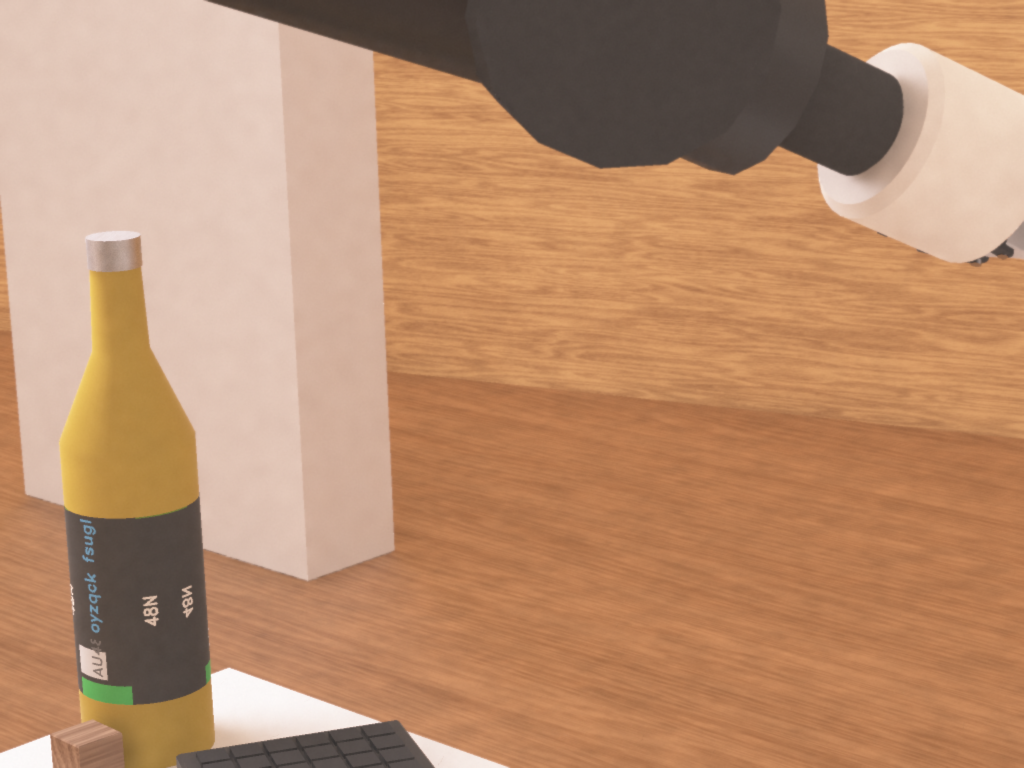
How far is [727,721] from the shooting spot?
294.1cm

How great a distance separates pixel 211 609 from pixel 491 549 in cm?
47.4

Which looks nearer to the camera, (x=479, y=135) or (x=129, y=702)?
(x=129, y=702)

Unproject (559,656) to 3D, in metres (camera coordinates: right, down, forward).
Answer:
(0.065, 0.373, 3.177)

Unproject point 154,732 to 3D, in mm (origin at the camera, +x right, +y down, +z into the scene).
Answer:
(-202, 197, 1313)

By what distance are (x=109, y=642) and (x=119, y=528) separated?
0.068 metres

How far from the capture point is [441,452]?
416.9cm

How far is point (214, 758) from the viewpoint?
1282 mm

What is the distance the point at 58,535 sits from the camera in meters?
3.763

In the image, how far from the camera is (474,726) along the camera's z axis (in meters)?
2.949

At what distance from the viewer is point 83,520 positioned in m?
1.288

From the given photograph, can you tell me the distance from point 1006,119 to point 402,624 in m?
2.523

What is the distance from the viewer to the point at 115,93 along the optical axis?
11.754 ft

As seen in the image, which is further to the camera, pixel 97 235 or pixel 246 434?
pixel 246 434

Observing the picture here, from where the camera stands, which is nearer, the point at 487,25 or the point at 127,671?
the point at 487,25

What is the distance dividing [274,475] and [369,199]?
17.32 inches

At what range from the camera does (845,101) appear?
0.832m

